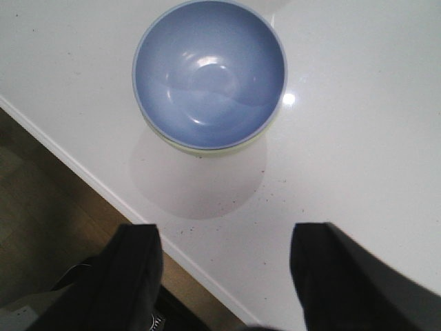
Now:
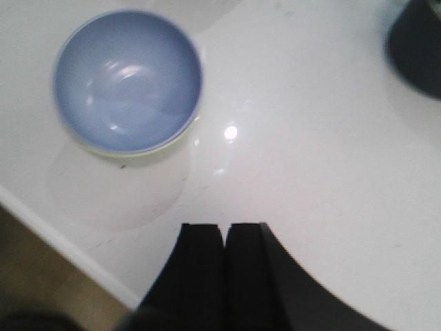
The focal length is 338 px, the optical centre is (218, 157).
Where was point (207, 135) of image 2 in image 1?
[286, 125]
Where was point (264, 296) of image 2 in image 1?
on the gripper
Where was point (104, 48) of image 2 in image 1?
[183, 38]
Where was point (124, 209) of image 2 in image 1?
[204, 201]
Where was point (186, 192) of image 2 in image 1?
[264, 185]
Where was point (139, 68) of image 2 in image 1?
[217, 58]
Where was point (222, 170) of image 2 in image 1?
[301, 163]
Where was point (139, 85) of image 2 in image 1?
[216, 73]
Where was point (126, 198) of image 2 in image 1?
[205, 190]
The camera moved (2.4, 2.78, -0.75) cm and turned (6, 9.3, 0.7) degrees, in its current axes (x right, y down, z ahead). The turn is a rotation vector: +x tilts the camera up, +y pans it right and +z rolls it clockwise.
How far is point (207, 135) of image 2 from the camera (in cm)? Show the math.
Same point in image 1: (286, 125)
Lens distortion: small
With the camera's turn undone = (286, 125) rotated by (-6, -9.3, -0.7) degrees = (230, 160)
Disparity in y = 160 − 135 = 25 px
Pixels from centre = 160 − 157 = 3 px
Depth = (focal length × move down − pixels from centre × move ahead) ÷ disparity = (338 × 2.78 − 3 × (-0.75)) ÷ 25 = (939.64 − (-2.25)) ÷ 25 = 941.89 ÷ 25 = 37.7 cm
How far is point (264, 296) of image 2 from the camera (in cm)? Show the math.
Same point in image 1: it moves with the camera, so can't triangulate
Depth by eye ≈ 8.2 cm
